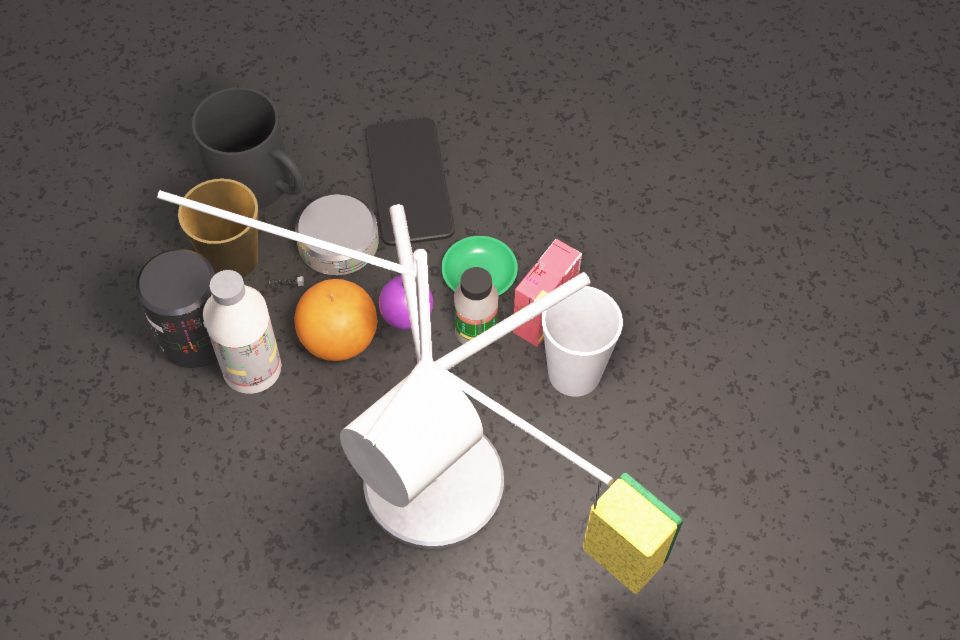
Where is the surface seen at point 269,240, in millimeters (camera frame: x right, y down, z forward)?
(-223, -84, 1382)

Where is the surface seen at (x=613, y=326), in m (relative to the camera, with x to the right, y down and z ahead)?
(0.126, 0.006, 1.235)

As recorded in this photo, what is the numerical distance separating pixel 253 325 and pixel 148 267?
12.4 centimetres

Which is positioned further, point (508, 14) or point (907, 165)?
point (508, 14)

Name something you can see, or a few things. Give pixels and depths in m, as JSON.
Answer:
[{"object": "phone", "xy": [410, 179], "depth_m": 1.413}, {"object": "sponge", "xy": [631, 532], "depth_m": 0.973}]

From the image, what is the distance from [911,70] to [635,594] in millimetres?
719

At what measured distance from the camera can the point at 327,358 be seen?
1.276m

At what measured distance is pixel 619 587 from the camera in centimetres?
119.2

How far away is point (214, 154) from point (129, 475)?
331 mm

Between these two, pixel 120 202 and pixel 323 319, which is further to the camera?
pixel 120 202

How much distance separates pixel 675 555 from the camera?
3.963 feet

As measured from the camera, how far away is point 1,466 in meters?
1.249

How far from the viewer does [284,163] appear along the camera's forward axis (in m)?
1.334

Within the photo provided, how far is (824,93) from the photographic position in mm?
1488

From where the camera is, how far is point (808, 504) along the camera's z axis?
1234 mm

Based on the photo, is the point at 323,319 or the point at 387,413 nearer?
the point at 387,413

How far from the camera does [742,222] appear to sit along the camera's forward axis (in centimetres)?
139.7

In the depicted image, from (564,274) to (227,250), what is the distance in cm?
33.4
